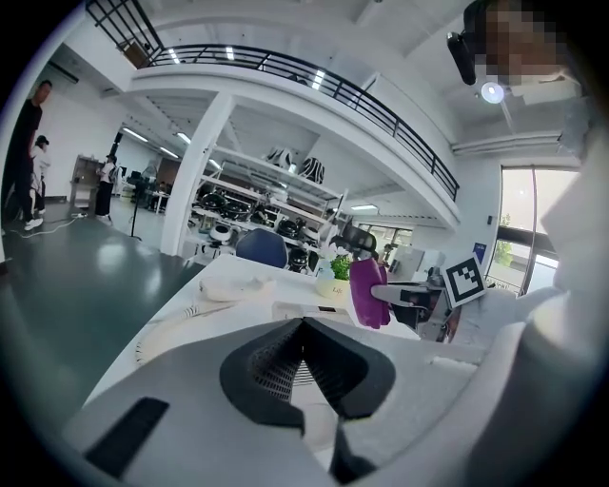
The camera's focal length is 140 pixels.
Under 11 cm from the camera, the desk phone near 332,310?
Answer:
No
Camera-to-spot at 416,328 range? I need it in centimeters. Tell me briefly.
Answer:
Roughly 20 cm from the viewpoint.
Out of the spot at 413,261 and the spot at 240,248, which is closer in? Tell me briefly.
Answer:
The spot at 240,248, it seems.
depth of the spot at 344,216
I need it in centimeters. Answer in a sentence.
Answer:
It's roughly 487 cm from the lens.
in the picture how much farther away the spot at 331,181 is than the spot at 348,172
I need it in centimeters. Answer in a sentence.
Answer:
The spot at 331,181 is farther by 78 cm.
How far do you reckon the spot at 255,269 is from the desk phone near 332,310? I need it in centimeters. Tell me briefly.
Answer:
Around 35 cm, point to point.
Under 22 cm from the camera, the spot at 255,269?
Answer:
No
